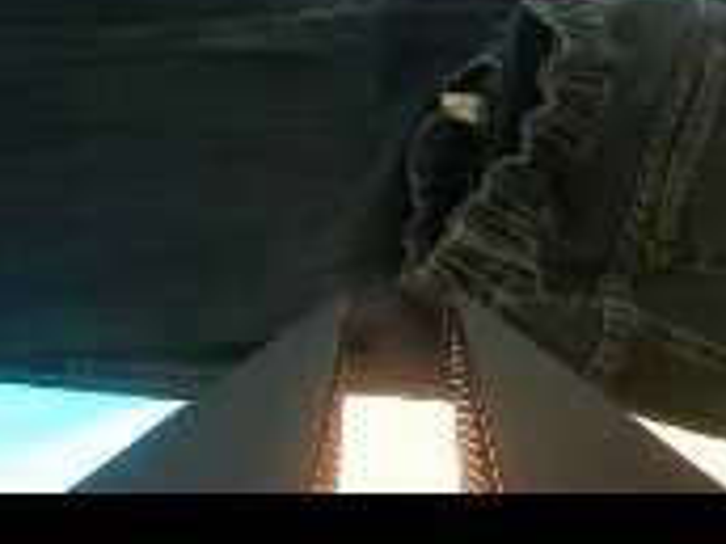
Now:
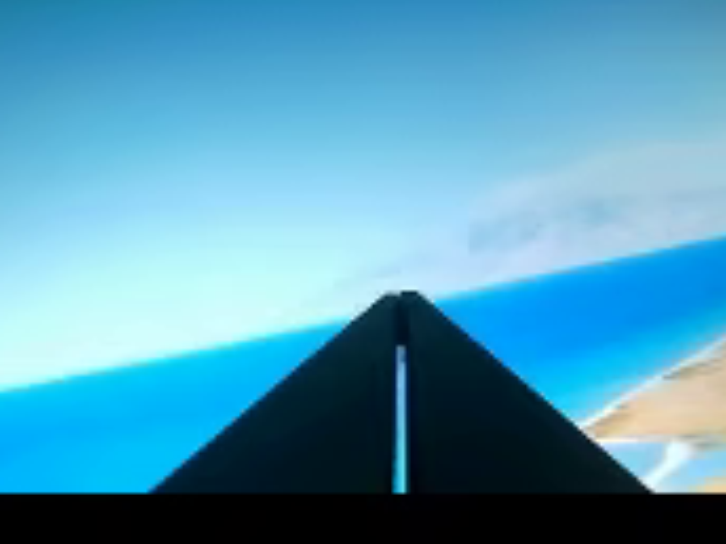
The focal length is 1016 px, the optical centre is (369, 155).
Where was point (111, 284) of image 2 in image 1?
out of view
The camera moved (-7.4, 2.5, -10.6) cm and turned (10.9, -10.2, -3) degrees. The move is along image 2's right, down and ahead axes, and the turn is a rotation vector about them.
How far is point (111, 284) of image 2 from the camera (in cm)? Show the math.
In image 1: out of view, so can't triangulate
Estimated depth ~ 56.8 cm
